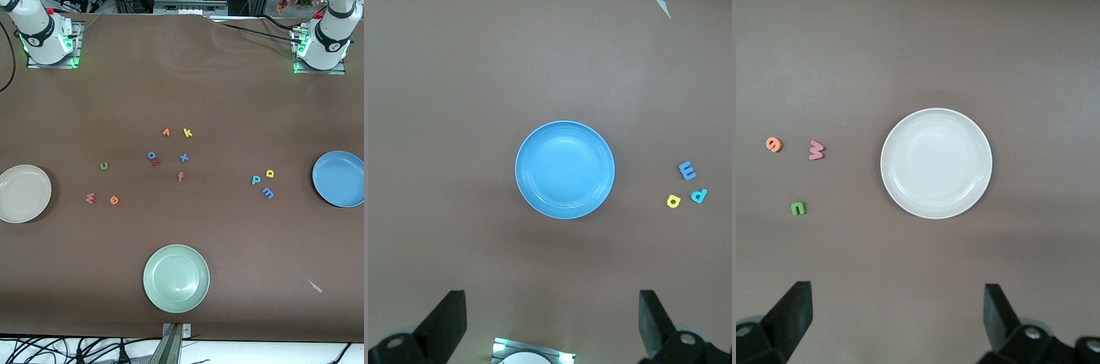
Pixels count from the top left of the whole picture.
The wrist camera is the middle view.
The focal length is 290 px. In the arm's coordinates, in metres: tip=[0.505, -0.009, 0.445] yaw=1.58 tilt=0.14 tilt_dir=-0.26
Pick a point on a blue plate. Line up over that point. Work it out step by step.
Blue plate: pixel (564, 169)
Where the gripper would land: (574, 166)
Error right in the picture: about -0.022 m
Error up in the picture: about -0.005 m
Picture right, in the arm's axes = (cos(yaw), sin(yaw)) = (cos(1.58), sin(1.58)) = (-0.009, 1.000)
Picture up, in the arm's axes = (-sin(yaw), cos(yaw)) = (-1.000, -0.009)
Move = error right * picture right + error up * picture up = -0.022 * (-0.009, 1.000) + (-0.005) * (-1.000, -0.009) = (0.005, -0.022) m
New position = tip + move = (0.505, -0.009) + (0.005, -0.022) = (0.510, -0.031) m
Length of the move = sqrt(0.005^2 + (-0.022)^2) = 0.023 m
Lined up before moving (within 0.02 m)? 0.023 >= 0.02, so no
